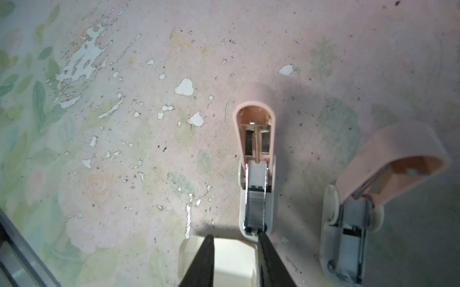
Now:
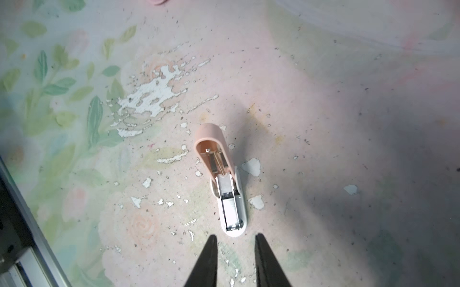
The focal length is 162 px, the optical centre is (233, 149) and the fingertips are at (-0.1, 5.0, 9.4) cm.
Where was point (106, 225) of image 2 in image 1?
[64, 196]
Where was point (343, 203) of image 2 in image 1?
[281, 87]
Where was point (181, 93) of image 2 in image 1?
[108, 46]
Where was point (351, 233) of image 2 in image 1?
[297, 115]
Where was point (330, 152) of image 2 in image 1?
[257, 41]
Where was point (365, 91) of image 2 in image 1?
out of view
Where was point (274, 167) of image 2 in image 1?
[206, 78]
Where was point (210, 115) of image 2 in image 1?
[137, 55]
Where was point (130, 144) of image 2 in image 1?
[72, 112]
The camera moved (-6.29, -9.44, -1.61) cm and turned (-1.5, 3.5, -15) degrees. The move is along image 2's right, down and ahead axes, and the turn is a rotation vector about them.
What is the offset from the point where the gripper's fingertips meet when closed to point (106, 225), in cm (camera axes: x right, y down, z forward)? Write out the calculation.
In image 1: (64, 196)
Lens distortion: small
With the camera's turn undone = (64, 196) rotated by (1.5, -3.5, 15) degrees = (36, 145)
Shift in y = 145 − 225 = -80 px
Pixels from centre = 145 − 149 = -4 px
Depth = (focal length × move down − pixels from centre × move ahead) / shift = (162 × (-9.44) − (-4) × (-1.61)) / (-80) = (-1529.28 − 6.44) / (-80) = -1535.72 / (-80) = 19.2 cm
Right of the camera ≈ -15.2 cm
Down from the camera ≈ 8.4 cm
From the fingertips = (right, down, depth) − fingertips = (-15.2, 8.4, 19.2) − (-0.1, 5.0, 9.4) = (-15.1, 3.4, 9.8) cm
Is that point where the fingertips would close? no
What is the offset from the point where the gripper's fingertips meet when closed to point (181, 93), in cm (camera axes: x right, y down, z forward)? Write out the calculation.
In image 1: (108, 46)
Lens distortion: small
With the camera's turn undone = (108, 46) rotated by (1.5, -3.5, 15) degrees = (123, 3)
Shift in y = 3 − 93 = -90 px
Pixels from centre = 3 − 149 = -146 px
Depth = (focal length × move down − pixels from centre × move ahead) / shift = (162 × (-9.44) − (-146) × (-1.61)) / (-90) = (-1529.28 − 235.06) / (-90) = -1764.34 / (-90) = 19.6 cm
Right of the camera ≈ -6.3 cm
Down from the camera ≈ -6.4 cm
From the fingertips = (right, down, depth) − fingertips = (-6.3, -6.4, 19.6) − (-0.1, 5.0, 9.4) = (-6.2, -11.4, 10.2) cm
Is that point where the fingertips would close? no
